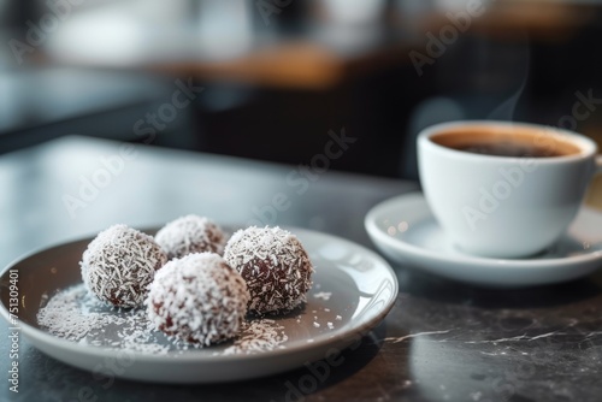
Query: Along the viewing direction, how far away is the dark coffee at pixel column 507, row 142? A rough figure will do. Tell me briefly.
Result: Approximately 645 mm.
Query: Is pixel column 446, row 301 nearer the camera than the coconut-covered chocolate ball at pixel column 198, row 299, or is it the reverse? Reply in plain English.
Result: The coconut-covered chocolate ball at pixel column 198, row 299, I think.
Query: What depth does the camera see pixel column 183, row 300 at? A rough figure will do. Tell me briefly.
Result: Somewhere near 470 mm.
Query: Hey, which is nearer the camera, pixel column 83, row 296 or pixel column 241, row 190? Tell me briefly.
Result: pixel column 83, row 296
